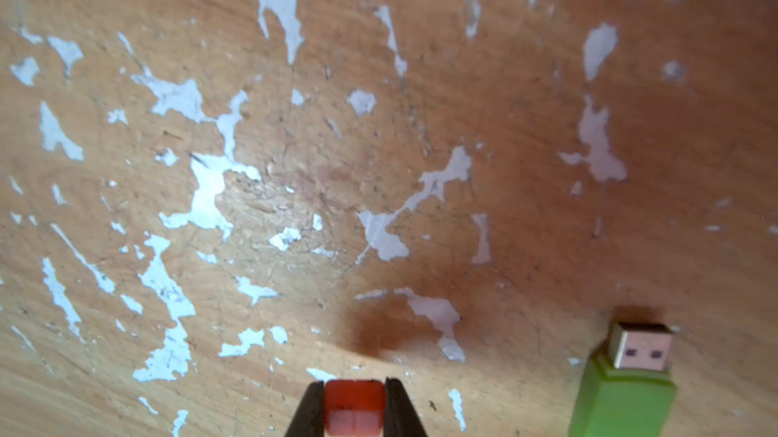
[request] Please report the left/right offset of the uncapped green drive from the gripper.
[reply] right: 7.6 cm
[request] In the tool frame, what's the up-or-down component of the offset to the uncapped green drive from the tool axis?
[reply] down: 0.2 cm
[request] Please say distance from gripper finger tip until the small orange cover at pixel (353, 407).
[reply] 0.6 cm
